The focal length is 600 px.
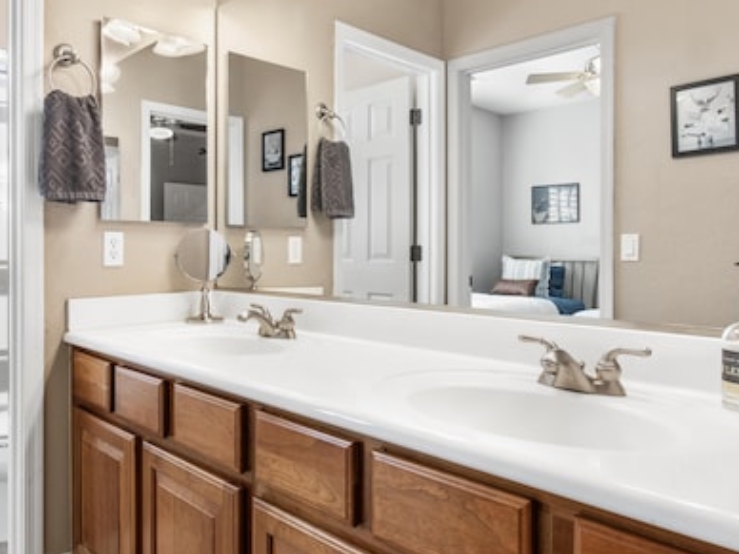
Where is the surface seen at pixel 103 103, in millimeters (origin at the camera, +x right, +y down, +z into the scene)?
(-866, -564, 1847)

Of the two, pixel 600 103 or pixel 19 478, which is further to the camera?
pixel 19 478

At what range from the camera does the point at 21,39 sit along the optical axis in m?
1.65

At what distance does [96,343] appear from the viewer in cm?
162

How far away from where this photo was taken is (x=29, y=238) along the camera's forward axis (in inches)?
66.0

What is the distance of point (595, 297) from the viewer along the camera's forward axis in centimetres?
132

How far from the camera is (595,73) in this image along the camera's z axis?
131 cm

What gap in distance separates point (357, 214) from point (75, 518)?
129cm

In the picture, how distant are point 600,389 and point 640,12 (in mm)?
737

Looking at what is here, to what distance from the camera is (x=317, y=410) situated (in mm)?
994

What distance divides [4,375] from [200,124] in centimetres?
159

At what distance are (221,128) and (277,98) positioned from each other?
0.29 meters

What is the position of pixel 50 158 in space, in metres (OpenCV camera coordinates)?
(-0.94, -0.35, 1.65)

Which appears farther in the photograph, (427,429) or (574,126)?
(574,126)

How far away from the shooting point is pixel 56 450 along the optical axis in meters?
1.78

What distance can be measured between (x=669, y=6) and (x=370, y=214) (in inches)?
34.0

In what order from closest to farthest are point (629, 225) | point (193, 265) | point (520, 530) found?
point (520, 530)
point (629, 225)
point (193, 265)

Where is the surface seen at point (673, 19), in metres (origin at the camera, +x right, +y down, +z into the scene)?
(0.56, -0.49, 1.20)

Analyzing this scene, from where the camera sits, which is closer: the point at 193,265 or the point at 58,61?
the point at 58,61

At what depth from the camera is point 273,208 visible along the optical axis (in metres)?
2.10

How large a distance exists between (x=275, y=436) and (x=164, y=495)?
0.47 m

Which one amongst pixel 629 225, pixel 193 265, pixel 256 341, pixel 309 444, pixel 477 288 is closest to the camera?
pixel 309 444

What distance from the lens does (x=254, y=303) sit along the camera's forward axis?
2.02 meters
